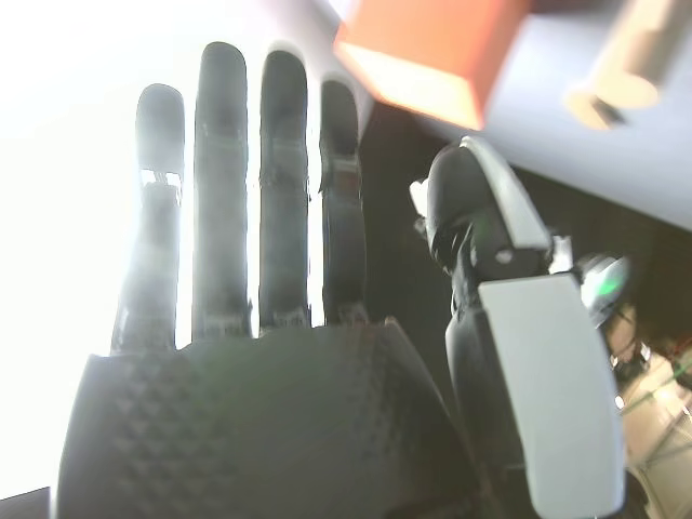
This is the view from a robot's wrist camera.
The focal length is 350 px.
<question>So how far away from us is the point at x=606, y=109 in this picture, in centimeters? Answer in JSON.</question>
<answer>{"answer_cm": 35}</answer>
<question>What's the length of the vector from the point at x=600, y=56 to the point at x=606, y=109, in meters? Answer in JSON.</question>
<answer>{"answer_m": 0.09}</answer>
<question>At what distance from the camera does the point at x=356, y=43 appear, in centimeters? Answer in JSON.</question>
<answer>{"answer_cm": 24}</answer>
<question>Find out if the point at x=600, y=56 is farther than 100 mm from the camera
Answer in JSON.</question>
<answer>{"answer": true}</answer>
